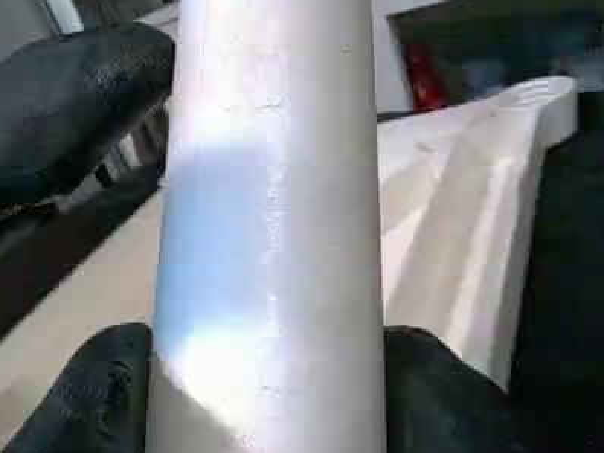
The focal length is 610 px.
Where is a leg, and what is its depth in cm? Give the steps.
Pixel: (264, 174)
Edge pixels: (153, 314), (380, 311)
Size in pixels = √((380 - 153)² + (314 - 311)²) = 227 px
Physical size ≈ 3.6 cm
Distance from the camera = focal length · physical size / size in pixels = 610 · 3.6 / 227 = 9.7 cm
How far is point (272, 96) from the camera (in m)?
0.097
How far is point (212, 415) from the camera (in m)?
0.085
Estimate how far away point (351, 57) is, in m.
0.102
